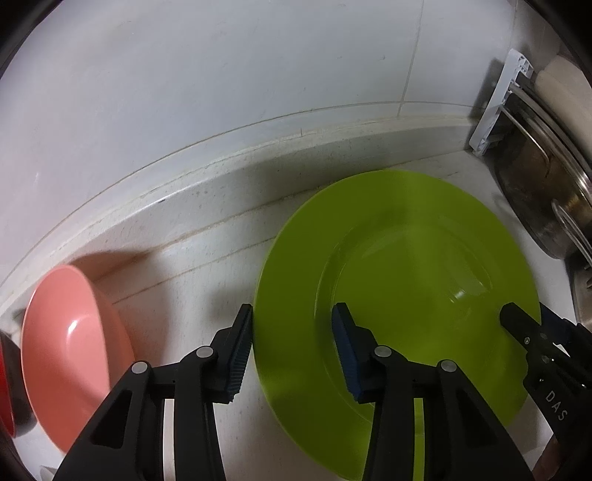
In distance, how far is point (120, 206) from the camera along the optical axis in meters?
0.116

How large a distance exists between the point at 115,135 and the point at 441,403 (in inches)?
7.45

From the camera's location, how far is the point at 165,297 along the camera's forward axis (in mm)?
138

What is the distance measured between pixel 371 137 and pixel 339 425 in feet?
0.617

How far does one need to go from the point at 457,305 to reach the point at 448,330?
19mm

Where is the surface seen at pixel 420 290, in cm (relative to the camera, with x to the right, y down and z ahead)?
(8.2, 2.5, 12.8)

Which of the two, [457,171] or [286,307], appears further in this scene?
[457,171]

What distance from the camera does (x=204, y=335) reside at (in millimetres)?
127

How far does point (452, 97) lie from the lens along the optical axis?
0.489ft

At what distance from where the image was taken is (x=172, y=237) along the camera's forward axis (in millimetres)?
152

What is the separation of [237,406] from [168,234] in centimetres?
12.5

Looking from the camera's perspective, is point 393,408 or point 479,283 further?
point 479,283

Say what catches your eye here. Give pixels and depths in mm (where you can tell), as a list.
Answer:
- salmon-pink bowl (70,344)
- round lime-green plastic plate (388,237): 142 mm

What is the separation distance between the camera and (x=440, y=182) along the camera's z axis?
5.78 inches

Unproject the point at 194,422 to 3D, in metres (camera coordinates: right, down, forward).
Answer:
(-0.027, 0.047, 0.045)

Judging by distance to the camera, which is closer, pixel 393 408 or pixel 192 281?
pixel 393 408

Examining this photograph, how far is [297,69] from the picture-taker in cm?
10.0

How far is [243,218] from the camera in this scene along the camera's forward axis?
0.164 metres
